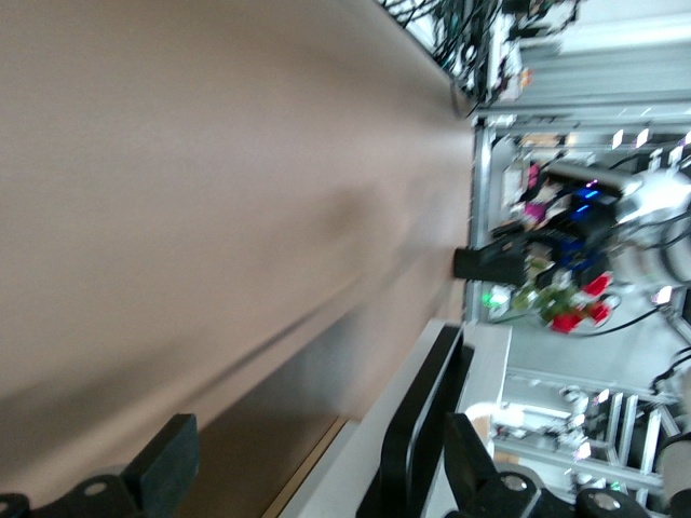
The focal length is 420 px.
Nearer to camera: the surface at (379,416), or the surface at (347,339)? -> surface at (379,416)
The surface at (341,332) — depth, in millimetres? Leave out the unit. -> 493
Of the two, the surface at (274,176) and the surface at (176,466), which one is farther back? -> surface at (274,176)
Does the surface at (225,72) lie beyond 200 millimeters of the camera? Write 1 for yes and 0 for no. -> 1
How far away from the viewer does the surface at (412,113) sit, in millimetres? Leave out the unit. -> 689
